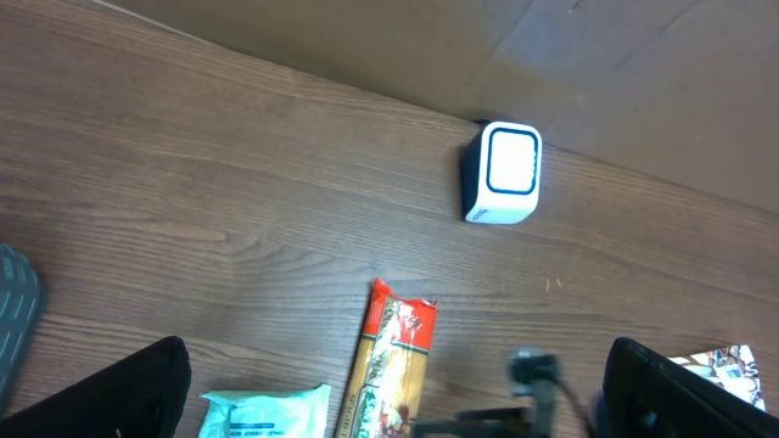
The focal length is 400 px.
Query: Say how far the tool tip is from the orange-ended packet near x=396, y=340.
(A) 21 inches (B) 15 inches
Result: B
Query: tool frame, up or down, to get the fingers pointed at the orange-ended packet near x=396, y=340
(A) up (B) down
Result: B
